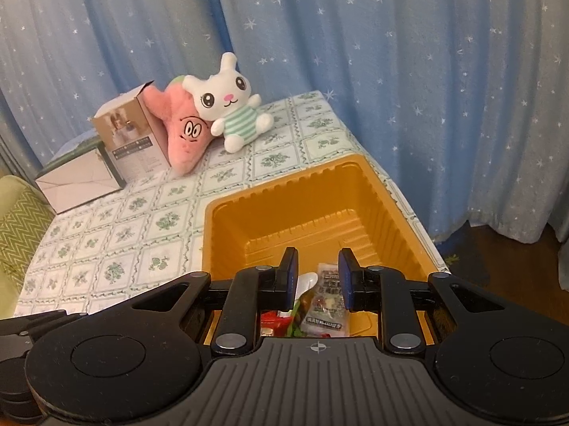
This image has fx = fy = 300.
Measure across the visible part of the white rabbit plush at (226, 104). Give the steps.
Physical size: about 11.4 cm
Edge pixels: (202, 119), (251, 89)
Size in the image = sqrt((251 - 202)^2 + (119 - 89)^2) = 57 px
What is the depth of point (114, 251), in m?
0.44
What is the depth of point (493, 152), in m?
0.93
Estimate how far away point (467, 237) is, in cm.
116.7
